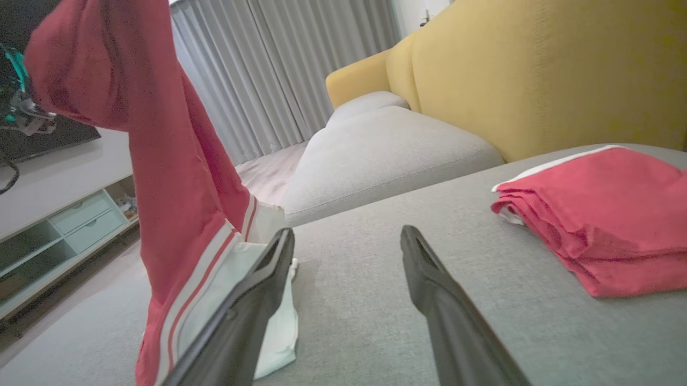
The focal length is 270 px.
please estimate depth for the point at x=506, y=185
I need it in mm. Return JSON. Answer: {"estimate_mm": 276}
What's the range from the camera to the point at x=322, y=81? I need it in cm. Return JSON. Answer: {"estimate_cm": 331.1}
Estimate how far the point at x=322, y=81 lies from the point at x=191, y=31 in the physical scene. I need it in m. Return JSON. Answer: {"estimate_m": 1.680}
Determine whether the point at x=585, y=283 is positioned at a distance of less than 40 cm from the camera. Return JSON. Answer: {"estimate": true}
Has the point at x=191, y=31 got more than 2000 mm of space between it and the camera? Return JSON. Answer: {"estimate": true}
